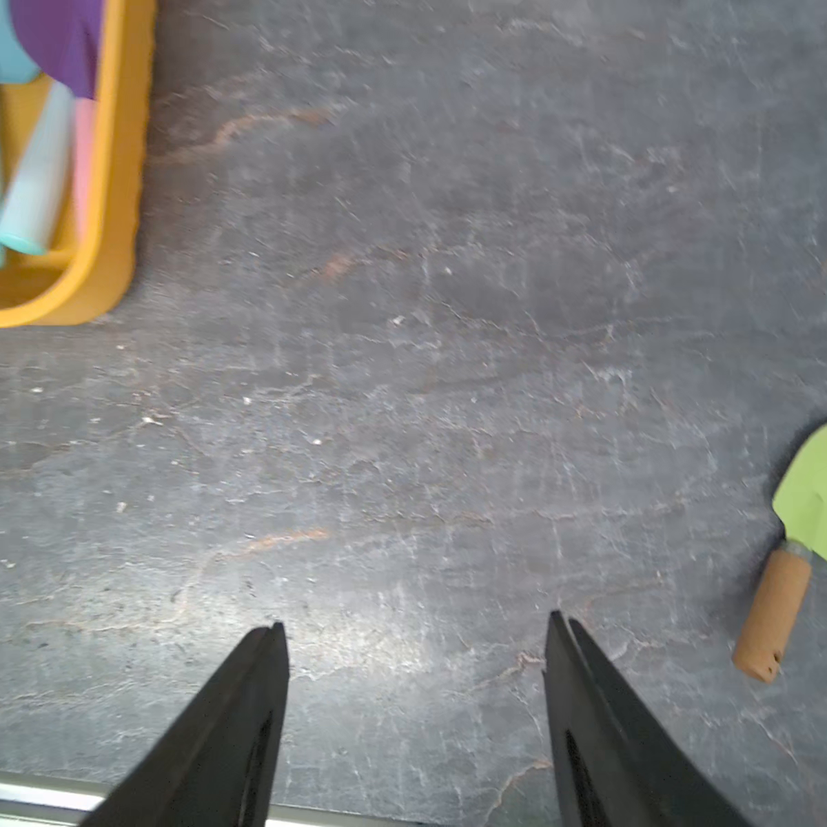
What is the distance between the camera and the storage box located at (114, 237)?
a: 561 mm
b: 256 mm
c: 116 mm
b

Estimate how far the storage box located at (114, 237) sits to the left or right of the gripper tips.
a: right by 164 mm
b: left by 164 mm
b

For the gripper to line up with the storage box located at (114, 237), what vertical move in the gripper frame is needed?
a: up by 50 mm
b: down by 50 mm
a

